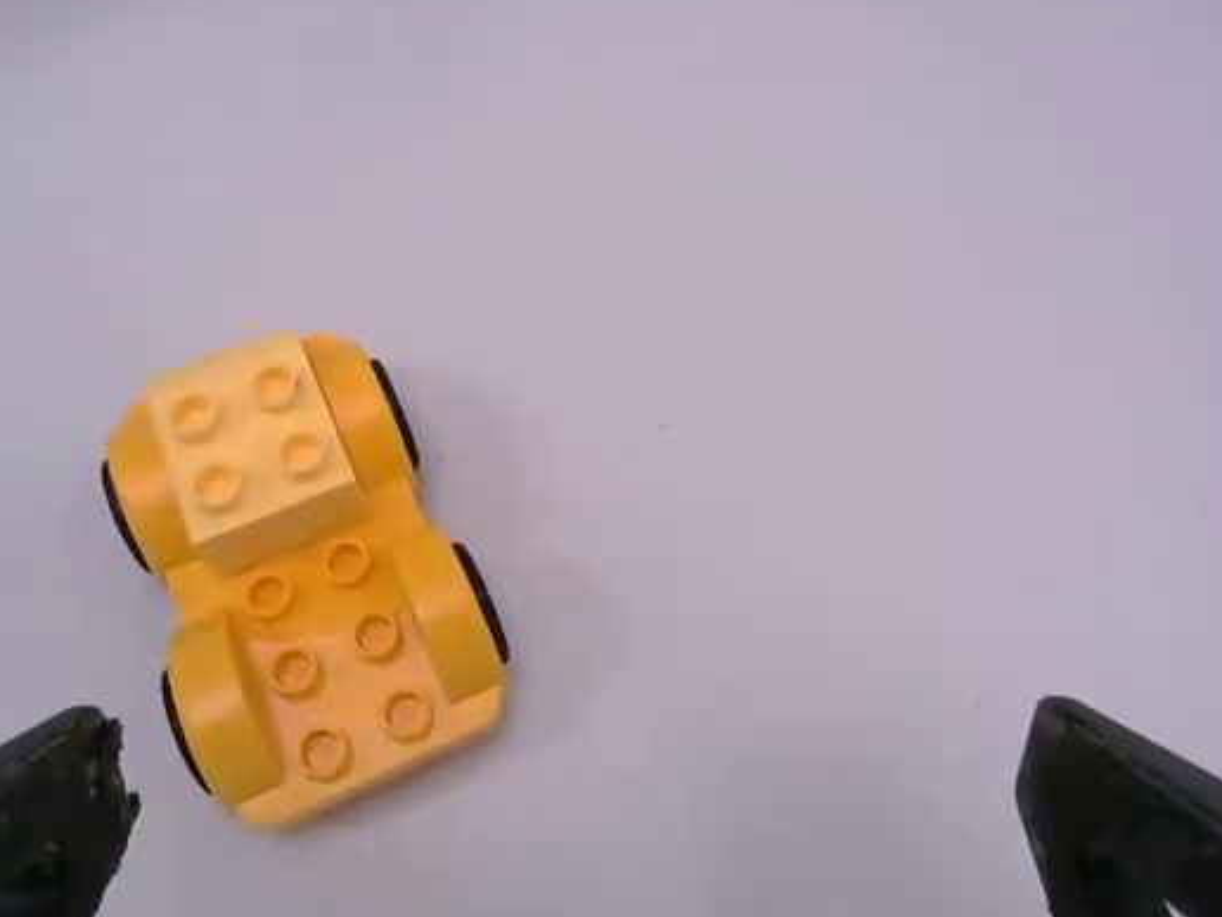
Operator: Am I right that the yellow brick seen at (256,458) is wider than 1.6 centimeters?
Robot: Yes.
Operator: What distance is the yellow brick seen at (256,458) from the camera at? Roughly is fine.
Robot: Approx. 17 centimeters.
